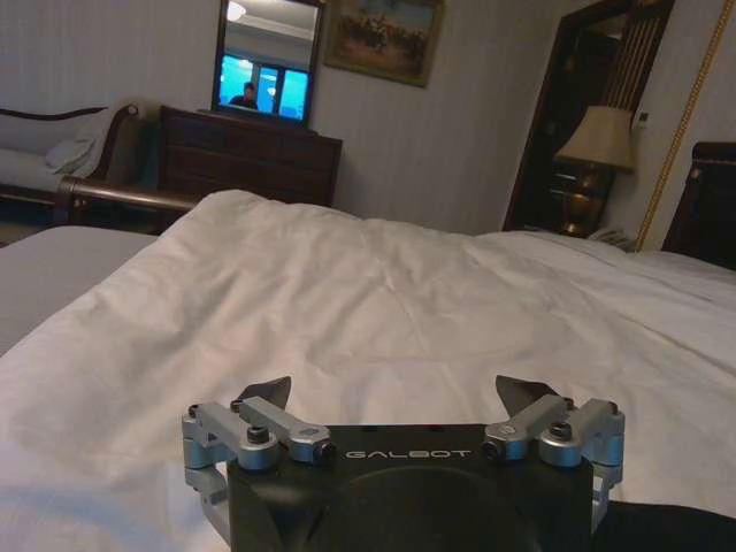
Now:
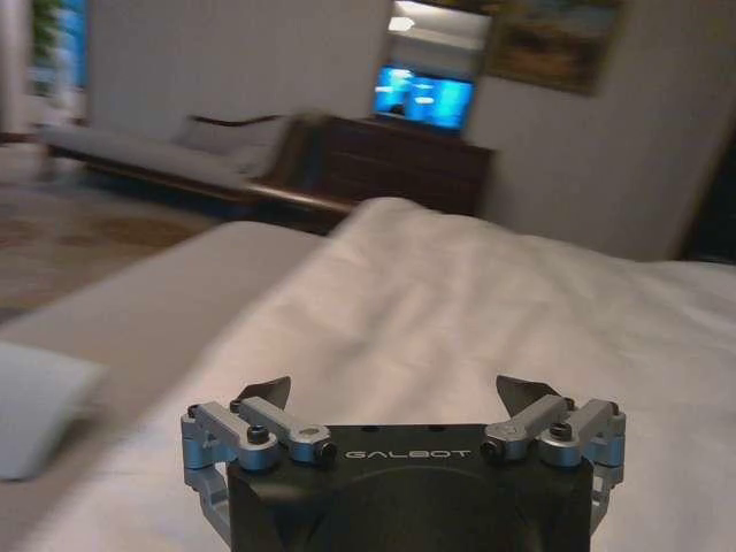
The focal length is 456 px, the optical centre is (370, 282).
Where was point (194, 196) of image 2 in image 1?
[5, 202]
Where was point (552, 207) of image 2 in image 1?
[399, 192]
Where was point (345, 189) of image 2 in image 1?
[188, 185]
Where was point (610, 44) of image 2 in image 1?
[433, 39]
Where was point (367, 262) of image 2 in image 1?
[194, 258]
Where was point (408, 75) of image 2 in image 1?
[247, 65]
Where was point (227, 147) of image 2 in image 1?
[42, 144]
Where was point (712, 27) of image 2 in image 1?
[512, 29]
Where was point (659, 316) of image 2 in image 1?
[477, 281]
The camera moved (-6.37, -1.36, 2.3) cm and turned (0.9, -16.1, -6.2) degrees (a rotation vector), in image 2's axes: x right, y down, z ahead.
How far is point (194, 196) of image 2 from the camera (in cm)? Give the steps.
In image 1: (5, 202)
Lens distortion: small
Corrected for the turn = (5, 202) rotated by (-0.9, 16.1, 6.2) degrees = (189, 194)
Disparity in x = 189 - 194 = -5 px, too small to triangulate
Depth ≈ 329.9 cm
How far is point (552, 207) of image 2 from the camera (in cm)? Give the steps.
In image 1: (399, 192)
Lens distortion: small
Corrected for the turn = (399, 192) rotated by (-0.9, 16.1, 6.2) degrees = (543, 205)
Disparity in x = 543 - 552 = -9 px, too small to triangulate
Depth ≈ 337.9 cm
